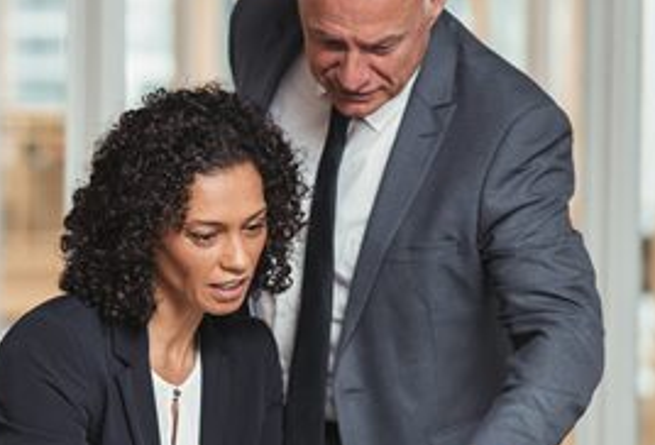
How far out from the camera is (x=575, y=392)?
4.60 metres

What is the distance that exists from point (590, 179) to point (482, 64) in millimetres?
2294

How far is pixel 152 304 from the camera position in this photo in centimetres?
427

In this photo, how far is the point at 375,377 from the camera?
4.70 meters

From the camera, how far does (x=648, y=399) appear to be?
31.0 feet

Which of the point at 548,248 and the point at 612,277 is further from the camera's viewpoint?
the point at 612,277

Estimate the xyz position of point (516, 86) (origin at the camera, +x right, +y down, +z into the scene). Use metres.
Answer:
(0.26, -0.18, 4.83)

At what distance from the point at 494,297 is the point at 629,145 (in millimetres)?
2287

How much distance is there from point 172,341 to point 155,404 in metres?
0.12

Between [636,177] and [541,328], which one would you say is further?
[636,177]

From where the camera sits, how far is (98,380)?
4194mm

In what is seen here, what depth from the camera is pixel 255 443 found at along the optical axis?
14.4 feet

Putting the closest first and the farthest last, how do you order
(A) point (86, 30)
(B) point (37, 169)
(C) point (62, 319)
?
(C) point (62, 319) → (A) point (86, 30) → (B) point (37, 169)

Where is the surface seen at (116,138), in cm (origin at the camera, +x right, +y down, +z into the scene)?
(-26, -10, 438)

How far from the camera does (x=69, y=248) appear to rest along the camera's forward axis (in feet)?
14.2

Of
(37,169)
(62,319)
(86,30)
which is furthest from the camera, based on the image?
(37,169)

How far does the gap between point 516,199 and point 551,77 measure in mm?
3191

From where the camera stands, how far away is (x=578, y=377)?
15.1ft

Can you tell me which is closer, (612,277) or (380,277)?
(380,277)

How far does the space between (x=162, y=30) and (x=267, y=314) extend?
2884 mm

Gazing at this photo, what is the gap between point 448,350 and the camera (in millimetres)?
4782

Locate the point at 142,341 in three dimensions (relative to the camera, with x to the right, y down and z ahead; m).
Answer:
(-0.22, 0.14, 4.27)

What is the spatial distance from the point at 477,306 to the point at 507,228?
0.47 feet
